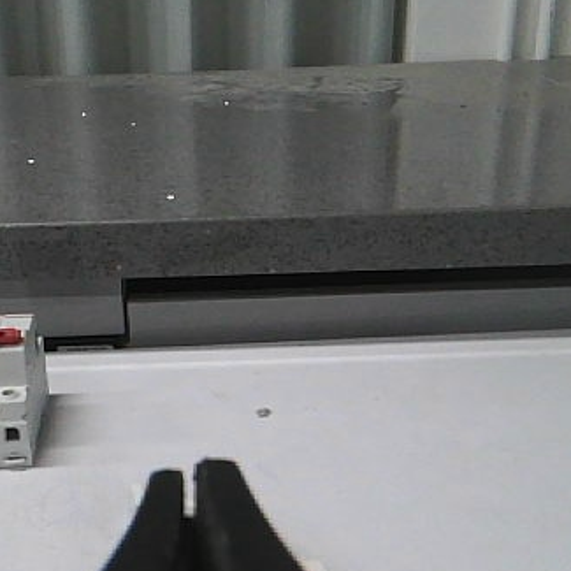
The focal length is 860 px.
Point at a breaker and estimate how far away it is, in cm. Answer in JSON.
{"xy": [4, 399], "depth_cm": 45.3}
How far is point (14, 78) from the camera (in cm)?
109.4
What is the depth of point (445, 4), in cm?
107.4
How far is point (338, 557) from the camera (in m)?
0.397
